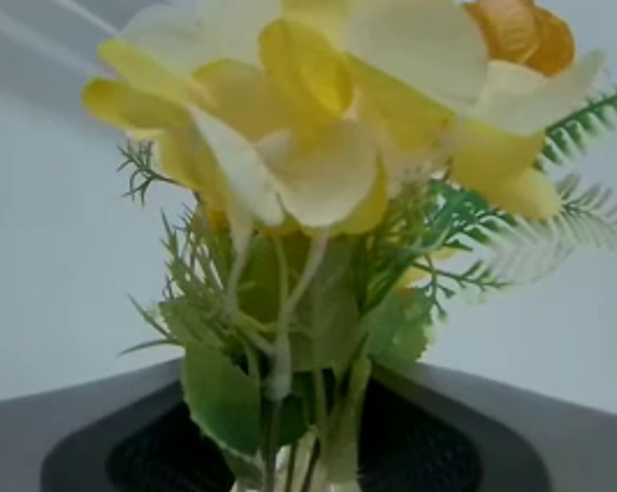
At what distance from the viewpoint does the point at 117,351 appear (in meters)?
0.618

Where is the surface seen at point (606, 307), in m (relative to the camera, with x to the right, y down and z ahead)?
(0.388, 0.095, 0.386)

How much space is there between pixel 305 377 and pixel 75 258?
0.656 m

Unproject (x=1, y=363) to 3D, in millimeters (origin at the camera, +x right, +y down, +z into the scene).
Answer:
(-461, 197, 432)

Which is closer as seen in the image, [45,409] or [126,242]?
[45,409]

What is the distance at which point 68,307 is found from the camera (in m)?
0.557

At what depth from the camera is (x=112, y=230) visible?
0.678m

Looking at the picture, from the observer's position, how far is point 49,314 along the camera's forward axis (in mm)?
523

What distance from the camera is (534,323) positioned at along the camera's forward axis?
1.406ft

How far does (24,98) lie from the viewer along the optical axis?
1.770 ft

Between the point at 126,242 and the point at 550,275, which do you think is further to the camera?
the point at 126,242

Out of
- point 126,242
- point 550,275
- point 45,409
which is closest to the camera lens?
point 45,409

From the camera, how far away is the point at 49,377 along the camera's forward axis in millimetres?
494

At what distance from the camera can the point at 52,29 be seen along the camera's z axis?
0.609 m

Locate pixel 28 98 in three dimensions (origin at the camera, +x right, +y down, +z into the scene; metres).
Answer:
(-0.566, -0.275, 0.550)

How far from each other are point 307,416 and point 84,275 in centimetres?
65.4

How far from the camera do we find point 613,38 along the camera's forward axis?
38.7 centimetres

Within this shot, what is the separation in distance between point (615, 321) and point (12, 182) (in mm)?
954

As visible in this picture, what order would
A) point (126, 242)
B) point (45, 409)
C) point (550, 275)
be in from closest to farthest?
point (45, 409) < point (550, 275) < point (126, 242)

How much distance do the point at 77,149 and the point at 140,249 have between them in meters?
0.254

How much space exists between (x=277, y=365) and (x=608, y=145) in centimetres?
55.2

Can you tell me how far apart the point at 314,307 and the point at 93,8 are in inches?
42.16

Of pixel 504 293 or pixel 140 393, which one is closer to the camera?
pixel 140 393
